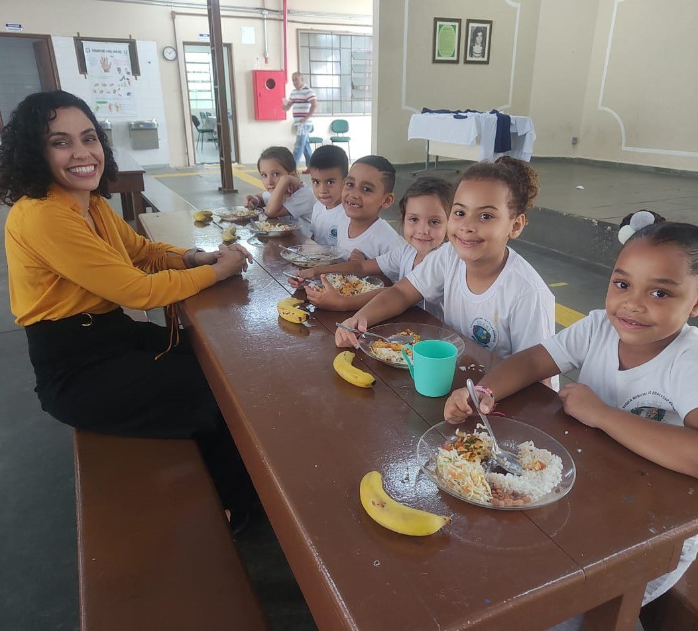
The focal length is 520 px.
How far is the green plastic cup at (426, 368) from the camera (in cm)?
113.0
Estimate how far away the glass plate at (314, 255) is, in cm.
228.5
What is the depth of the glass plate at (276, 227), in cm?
269.9
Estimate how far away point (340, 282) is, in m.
1.933
